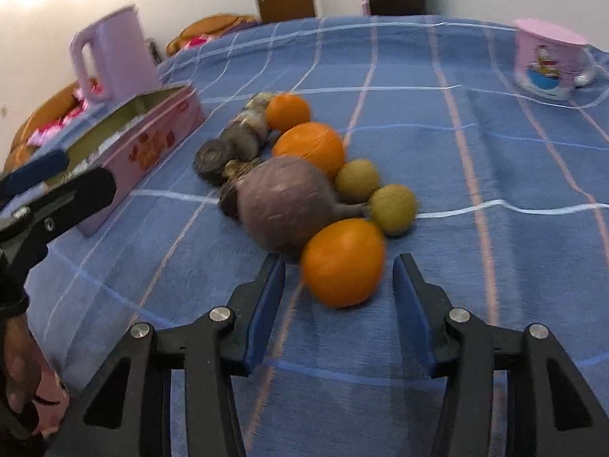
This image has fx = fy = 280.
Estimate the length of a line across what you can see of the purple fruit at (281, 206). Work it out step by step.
True size ≈ 4.3 cm
Edges: (245, 227), (328, 180)
Apparent size = √((328 - 245)² + (227 - 180)²) = 95 px
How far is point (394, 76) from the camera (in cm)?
32.1
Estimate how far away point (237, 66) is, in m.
0.441
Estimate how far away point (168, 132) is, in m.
0.249
